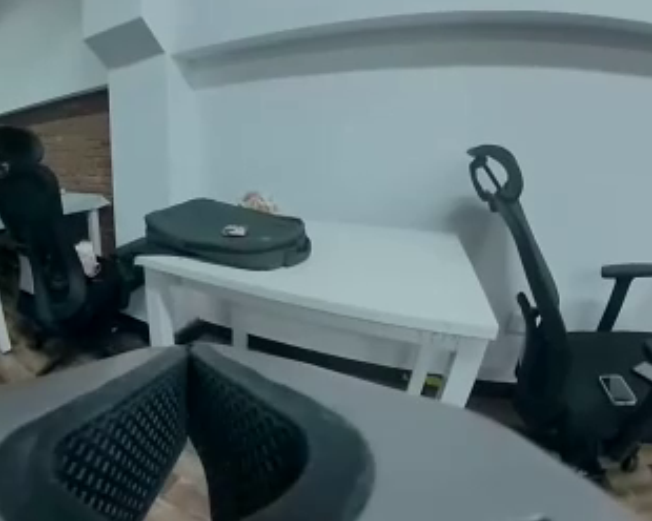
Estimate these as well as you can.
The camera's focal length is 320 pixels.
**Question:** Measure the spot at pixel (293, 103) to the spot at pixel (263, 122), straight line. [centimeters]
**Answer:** Approximately 15 cm.

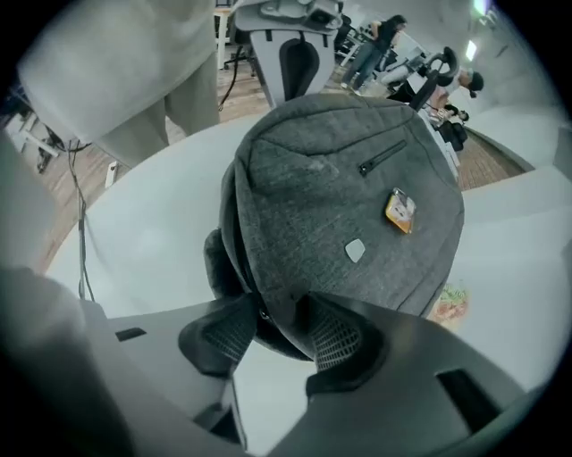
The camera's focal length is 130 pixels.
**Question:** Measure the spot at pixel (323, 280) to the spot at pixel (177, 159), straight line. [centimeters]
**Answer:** Approximately 21 cm.

